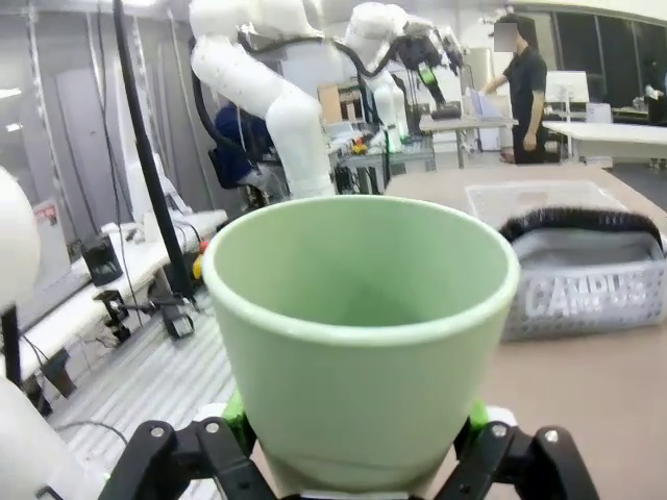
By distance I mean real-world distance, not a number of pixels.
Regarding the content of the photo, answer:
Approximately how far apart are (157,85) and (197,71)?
10.031ft

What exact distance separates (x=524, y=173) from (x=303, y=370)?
0.955m

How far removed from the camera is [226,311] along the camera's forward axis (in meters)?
0.072

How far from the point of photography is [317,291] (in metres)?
0.133

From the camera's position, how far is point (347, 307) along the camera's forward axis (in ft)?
0.454

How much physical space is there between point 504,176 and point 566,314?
2.126 feet

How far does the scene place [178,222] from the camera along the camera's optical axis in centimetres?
105.9

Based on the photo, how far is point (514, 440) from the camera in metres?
0.091

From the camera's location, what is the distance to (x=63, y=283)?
31.58 inches

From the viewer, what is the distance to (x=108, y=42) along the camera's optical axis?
8.768 ft

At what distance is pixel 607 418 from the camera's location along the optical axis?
0.694ft

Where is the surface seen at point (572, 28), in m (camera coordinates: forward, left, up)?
(4.059, -3.561, 3.421)

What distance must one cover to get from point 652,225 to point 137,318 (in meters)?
0.930

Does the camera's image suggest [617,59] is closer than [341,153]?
No

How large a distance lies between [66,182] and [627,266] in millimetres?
3358

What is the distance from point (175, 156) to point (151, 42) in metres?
1.228

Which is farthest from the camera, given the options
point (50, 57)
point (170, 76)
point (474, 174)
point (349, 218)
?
point (170, 76)

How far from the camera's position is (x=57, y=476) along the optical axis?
0.208m

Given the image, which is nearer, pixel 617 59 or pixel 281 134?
pixel 281 134

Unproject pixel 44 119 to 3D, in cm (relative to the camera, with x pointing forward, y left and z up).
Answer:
(220.2, 227.6, 109.4)

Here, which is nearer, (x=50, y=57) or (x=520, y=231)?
(x=520, y=231)

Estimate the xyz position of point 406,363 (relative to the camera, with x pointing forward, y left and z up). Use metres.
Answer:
(0.063, -0.013, -0.018)

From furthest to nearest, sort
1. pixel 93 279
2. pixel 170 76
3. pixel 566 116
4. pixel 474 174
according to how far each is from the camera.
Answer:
pixel 566 116 → pixel 170 76 → pixel 474 174 → pixel 93 279
